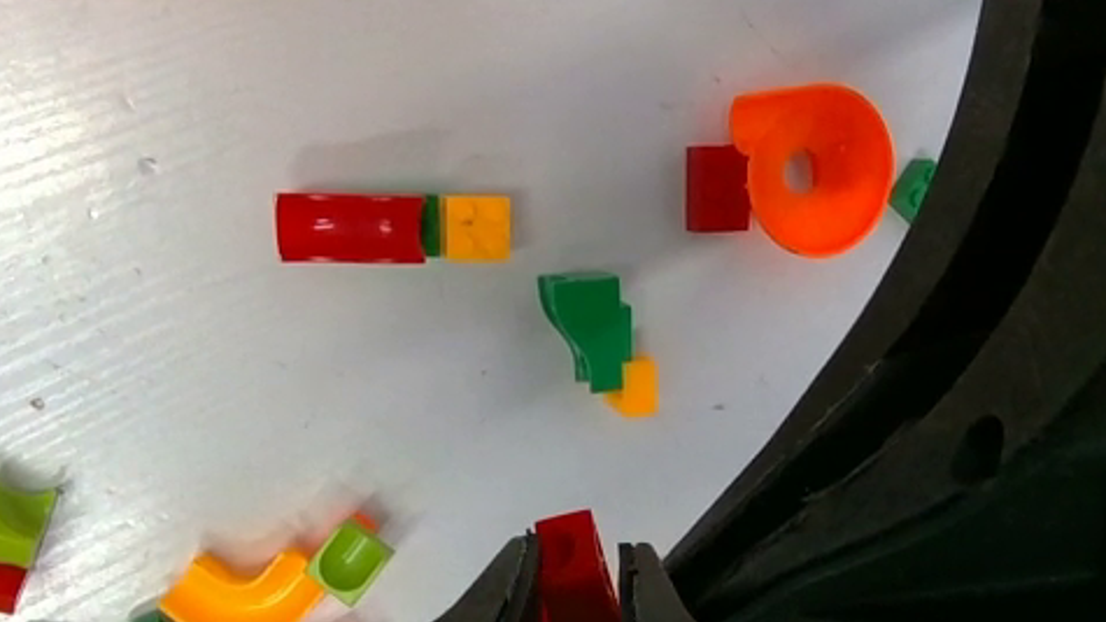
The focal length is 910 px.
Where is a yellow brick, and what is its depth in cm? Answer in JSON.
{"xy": [473, 220], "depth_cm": 22.5}
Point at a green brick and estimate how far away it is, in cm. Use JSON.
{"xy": [3, 522], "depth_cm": 21.0}
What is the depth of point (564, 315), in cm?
24.4
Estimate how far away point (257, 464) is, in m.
0.24
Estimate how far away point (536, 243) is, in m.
0.25
